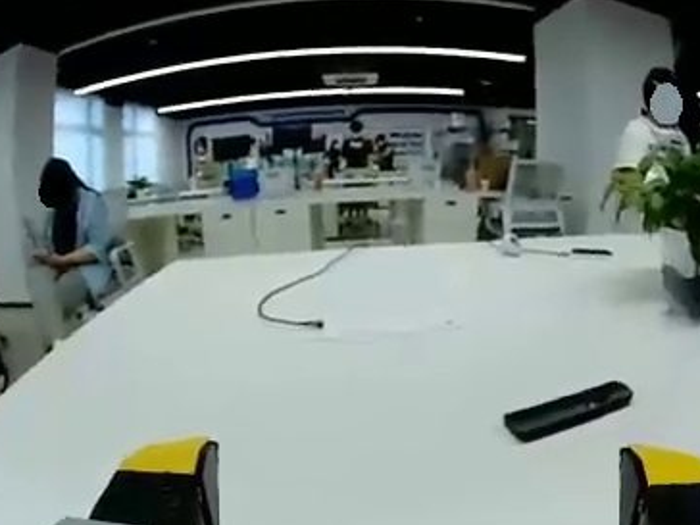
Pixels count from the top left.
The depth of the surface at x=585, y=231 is 2.58m.
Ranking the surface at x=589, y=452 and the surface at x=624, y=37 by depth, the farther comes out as the surface at x=624, y=37.
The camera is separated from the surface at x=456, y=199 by 2.66m.
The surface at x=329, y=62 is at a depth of 4.13m.
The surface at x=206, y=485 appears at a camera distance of 0.09m.
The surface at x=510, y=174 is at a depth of 2.64m.
